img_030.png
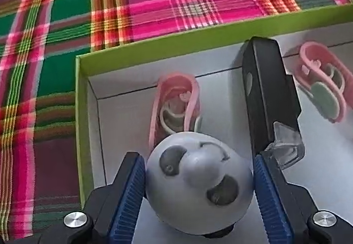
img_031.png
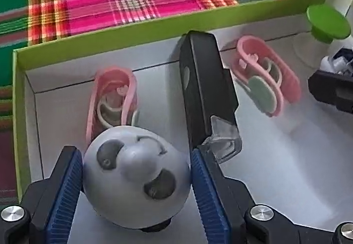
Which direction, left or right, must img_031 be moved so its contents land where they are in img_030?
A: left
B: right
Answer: B
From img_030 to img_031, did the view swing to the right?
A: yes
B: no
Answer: A
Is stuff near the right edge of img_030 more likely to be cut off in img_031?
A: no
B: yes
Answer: A
